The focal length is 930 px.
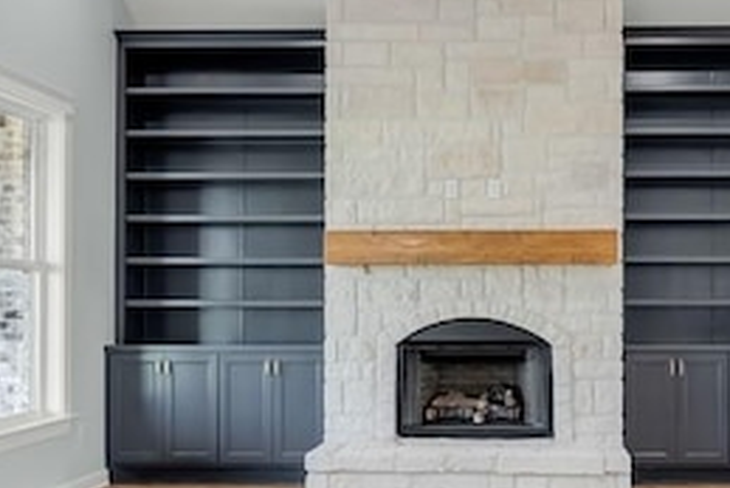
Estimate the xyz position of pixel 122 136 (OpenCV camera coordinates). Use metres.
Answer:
(-1.57, -0.70, 6.44)

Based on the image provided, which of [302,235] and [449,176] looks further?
[302,235]

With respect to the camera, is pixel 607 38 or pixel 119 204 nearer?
pixel 607 38

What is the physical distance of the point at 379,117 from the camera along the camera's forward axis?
5.55 meters

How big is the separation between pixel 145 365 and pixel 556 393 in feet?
8.69

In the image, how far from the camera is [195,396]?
609 centimetres

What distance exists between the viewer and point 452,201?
5454 millimetres

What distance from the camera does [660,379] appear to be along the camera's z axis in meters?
5.60

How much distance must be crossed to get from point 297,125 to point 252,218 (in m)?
0.74

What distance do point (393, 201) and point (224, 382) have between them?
1.65 m

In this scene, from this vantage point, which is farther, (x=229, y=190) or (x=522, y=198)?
(x=229, y=190)

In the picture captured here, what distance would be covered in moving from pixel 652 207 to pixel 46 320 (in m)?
3.89

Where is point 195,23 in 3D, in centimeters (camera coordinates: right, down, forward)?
(-110, -147, 651)

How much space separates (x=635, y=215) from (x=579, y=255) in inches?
37.9

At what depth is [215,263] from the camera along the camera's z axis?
6.23 m

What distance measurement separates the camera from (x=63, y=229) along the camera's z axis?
5.73m

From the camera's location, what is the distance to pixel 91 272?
6.07 m

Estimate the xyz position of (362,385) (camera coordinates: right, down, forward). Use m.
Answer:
(0.00, 0.84, 5.49)

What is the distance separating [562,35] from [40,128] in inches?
122

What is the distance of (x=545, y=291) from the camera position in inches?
212

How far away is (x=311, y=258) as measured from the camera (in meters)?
6.33
